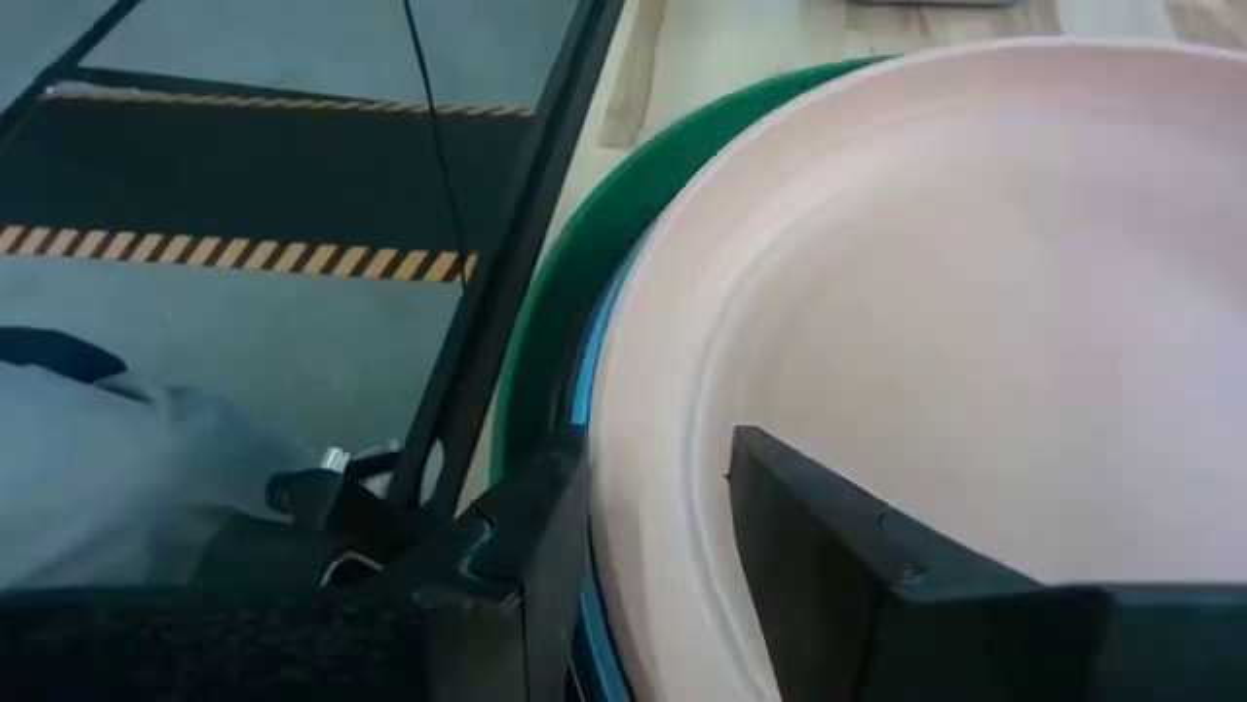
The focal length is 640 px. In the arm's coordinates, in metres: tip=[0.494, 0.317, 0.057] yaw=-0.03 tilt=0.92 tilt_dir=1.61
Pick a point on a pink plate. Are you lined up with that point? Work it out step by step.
Pink plate: at (938, 285)
Going straight down, the gripper lands at: (682, 466)
Offset right in the picture: about 0.061 m
Offset up in the picture: about 0.046 m
Picture right, in the arm's axes = (cos(yaw), sin(yaw)) = (cos(-0.03), sin(-0.03)) = (1.000, -0.030)
Picture up, in the arm's axes = (-sin(yaw), cos(yaw)) = (0.030, 1.000)
Move = offset right * picture right + offset up * picture up = 0.061 * (1.000, -0.030) + 0.046 * (0.030, 1.000) = (0.062, 0.044) m
New position = tip + move = (0.494, 0.317) + (0.062, 0.044) = (0.556, 0.361) m
Distance to move = sqrt(0.062^2 + 0.044^2) = 0.076 m
Lined up (within 0.02 m)? 0.076 >= 0.02, so no
